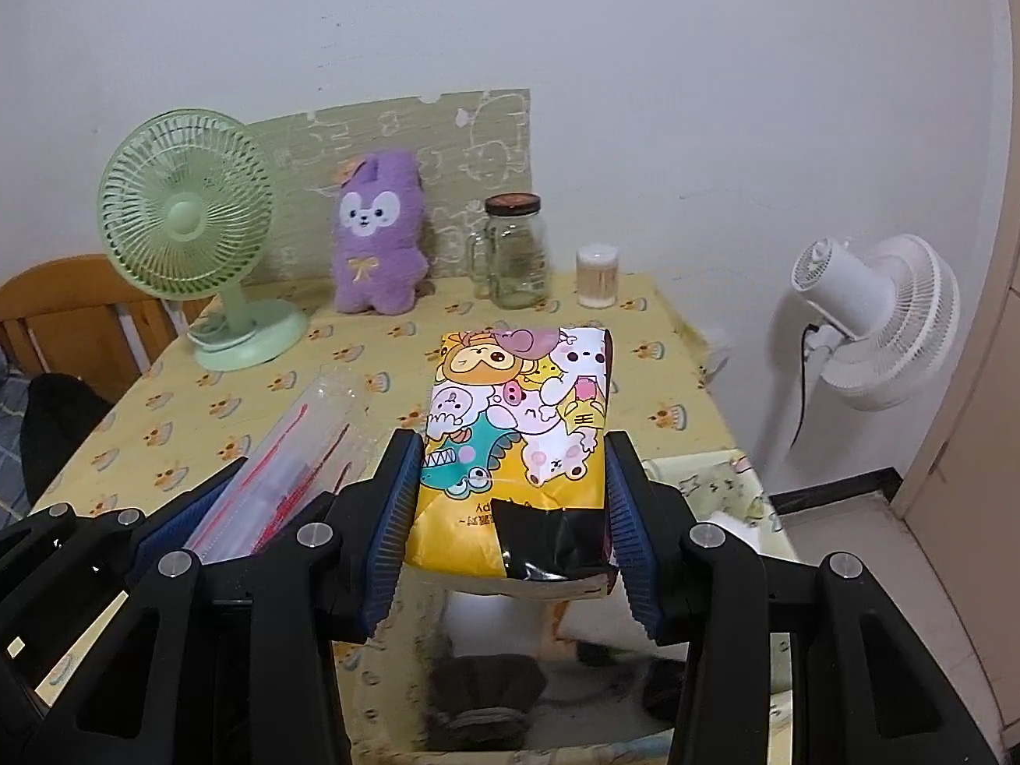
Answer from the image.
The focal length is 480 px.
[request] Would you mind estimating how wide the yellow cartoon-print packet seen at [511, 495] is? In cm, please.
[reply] 4.3
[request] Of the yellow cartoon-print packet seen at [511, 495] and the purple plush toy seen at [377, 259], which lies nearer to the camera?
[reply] yellow cartoon-print packet
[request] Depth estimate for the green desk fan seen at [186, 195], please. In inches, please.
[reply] 15.7
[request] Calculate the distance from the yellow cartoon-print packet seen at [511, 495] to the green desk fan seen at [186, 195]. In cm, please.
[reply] 47.5
